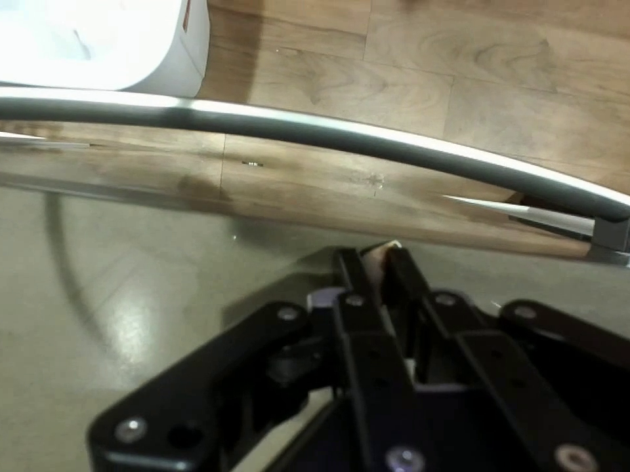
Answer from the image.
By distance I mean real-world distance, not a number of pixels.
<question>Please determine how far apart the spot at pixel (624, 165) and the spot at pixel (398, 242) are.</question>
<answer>~1279 mm.</answer>
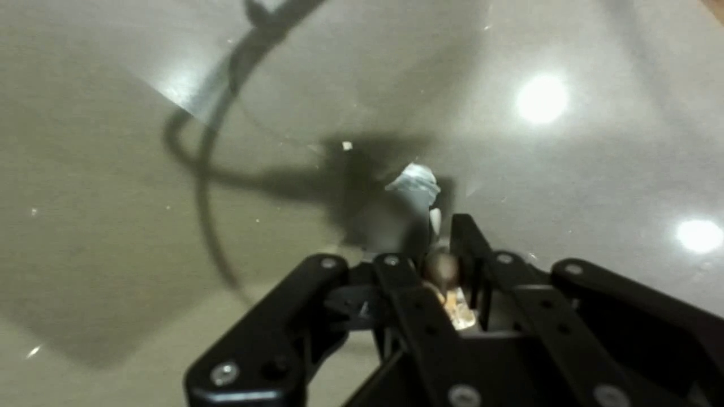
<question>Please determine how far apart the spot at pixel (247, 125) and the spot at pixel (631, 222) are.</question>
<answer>~185 mm.</answer>
